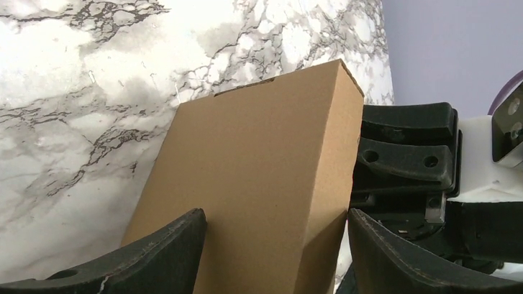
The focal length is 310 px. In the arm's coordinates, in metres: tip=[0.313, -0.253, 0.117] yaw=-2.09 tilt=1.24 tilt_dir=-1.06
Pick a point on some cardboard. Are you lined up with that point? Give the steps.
Cardboard: at (257, 158)
Going straight down, the gripper lands at: (275, 215)
Gap right in the image ≈ -0.005 m
Gap up in the image ≈ 0.027 m
Image right, in the arm's axes = (cos(yaw), sin(yaw)) = (cos(-2.09), sin(-2.09)) = (-0.496, -0.868)
Image up, in the arm's axes = (-sin(yaw), cos(yaw)) = (0.868, -0.496)
Move = gap right × image right + gap up × image up = -0.005 × (-0.496, -0.868) + 0.027 × (0.868, -0.496) = (0.026, -0.009) m
New position = tip + move = (0.313, -0.253) + (0.026, -0.009) = (0.339, -0.262) m
Length of the move = √(0.026² + (-0.009)²) = 0.028 m
Lined up (within 0.02 m)? 0.028 ≥ 0.02, so no
